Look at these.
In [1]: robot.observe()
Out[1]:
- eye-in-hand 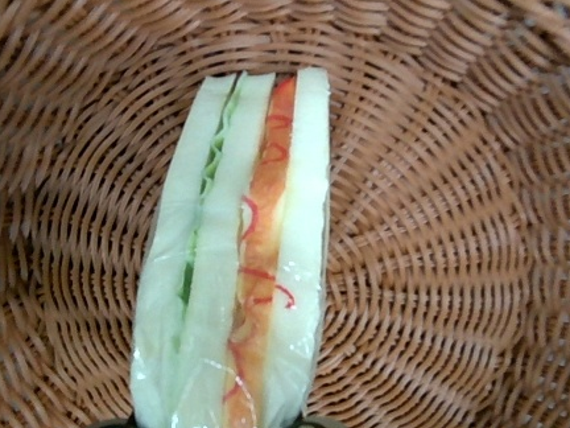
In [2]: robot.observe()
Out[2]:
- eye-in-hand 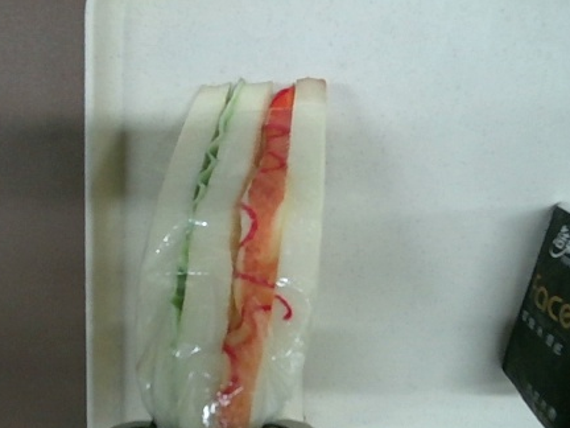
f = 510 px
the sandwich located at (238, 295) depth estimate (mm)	127
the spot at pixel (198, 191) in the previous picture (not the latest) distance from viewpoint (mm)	153
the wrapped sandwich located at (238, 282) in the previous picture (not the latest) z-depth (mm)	138
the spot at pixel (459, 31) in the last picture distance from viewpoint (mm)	189
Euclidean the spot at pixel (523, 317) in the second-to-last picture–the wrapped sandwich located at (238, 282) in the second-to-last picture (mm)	149
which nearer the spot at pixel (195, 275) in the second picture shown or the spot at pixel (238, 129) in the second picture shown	spot at pixel (195, 275) in the second picture shown
